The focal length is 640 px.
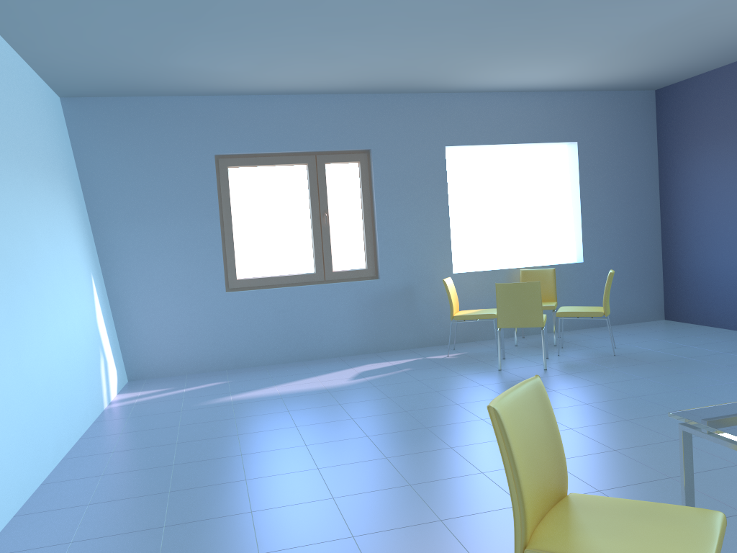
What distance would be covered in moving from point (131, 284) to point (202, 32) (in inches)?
98.2

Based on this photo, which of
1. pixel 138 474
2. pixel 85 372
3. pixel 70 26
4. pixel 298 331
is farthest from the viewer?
pixel 298 331

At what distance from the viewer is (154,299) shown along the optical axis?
5707 mm

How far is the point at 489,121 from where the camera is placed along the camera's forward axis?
643 cm

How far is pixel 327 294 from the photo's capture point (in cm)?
609

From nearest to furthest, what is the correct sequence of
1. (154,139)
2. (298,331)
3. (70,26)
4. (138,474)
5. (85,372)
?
(138,474) < (70,26) < (85,372) < (154,139) < (298,331)

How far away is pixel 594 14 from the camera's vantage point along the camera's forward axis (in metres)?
4.26

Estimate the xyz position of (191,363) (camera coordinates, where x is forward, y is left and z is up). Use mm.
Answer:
(5806, 1614, -789)

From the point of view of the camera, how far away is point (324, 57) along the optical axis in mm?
4823

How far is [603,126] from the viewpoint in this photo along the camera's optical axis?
6758mm

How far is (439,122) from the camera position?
6.31 meters

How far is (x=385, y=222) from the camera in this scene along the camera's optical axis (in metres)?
6.21

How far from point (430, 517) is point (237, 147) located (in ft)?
13.7

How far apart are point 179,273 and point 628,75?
461cm

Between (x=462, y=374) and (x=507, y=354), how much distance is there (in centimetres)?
83

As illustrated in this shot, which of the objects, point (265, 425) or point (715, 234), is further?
point (715, 234)

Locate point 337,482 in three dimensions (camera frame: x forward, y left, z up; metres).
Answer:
(2.96, 0.15, -0.96)

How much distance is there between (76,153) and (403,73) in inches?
114

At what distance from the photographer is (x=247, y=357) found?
5.93 m

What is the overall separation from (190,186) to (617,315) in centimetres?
461

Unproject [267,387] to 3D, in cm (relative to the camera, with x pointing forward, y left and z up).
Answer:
(505, 80, -88)

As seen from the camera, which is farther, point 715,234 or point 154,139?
point 715,234

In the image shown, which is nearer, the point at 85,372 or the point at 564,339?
the point at 85,372
